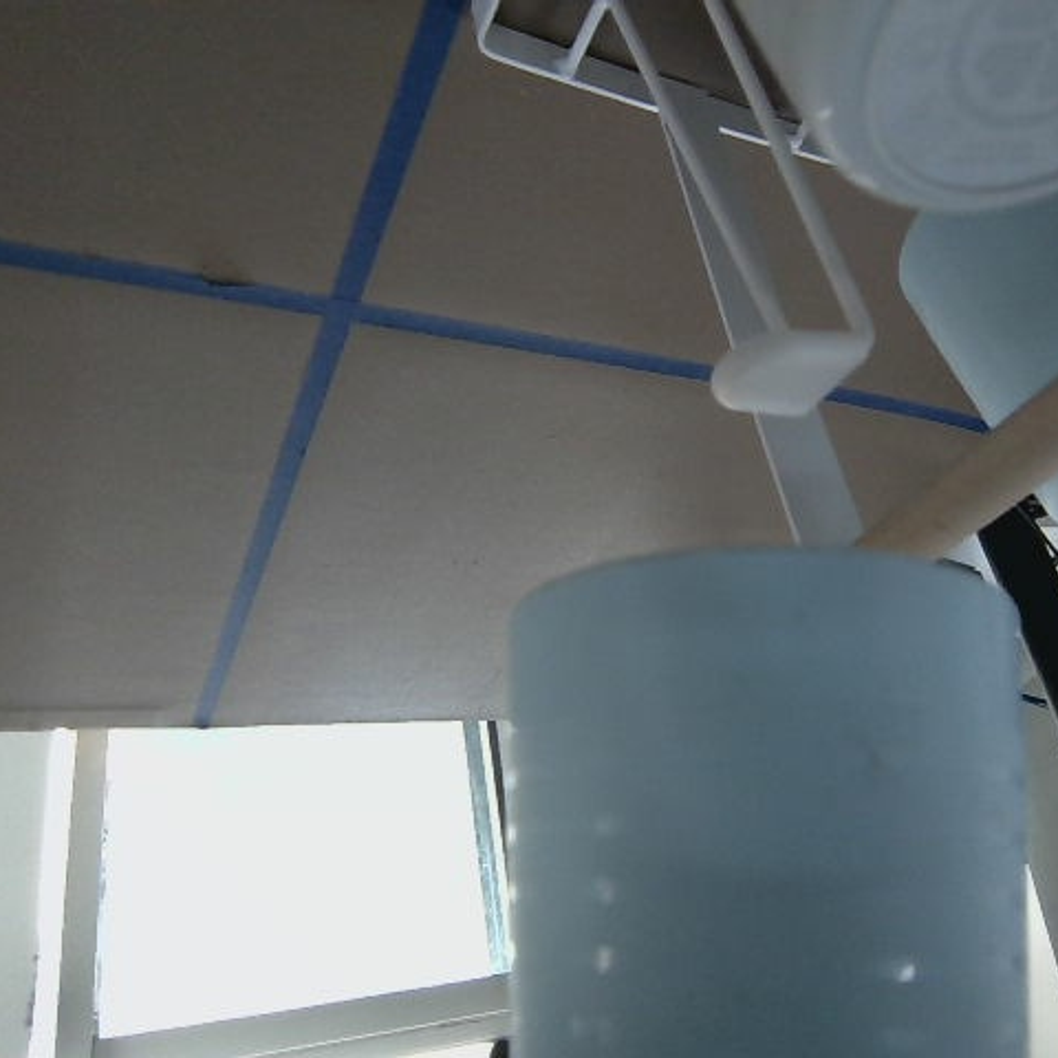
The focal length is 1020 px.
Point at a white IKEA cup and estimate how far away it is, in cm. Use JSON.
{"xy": [765, 743], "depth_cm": 9.9}
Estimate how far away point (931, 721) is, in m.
0.104
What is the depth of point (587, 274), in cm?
36.4
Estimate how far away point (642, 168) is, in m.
0.328
